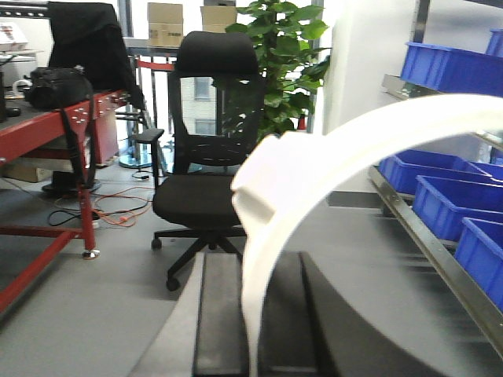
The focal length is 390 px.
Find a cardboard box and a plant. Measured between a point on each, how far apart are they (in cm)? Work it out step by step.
Cardboard box: at (217, 17), depth ≈ 266.2 cm
Plant: at (281, 29), depth ≈ 259.2 cm
Gap across the image ≈ 44.8 cm
Depth gap = 266.2 - 259.2 = 7.0 cm
Total distance = √(gap across the image² + depth gap²) = √(44.8² + 7.0²) = 45.3 cm
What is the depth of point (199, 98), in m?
1.94
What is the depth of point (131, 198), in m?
2.58
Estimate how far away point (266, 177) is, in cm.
9.5
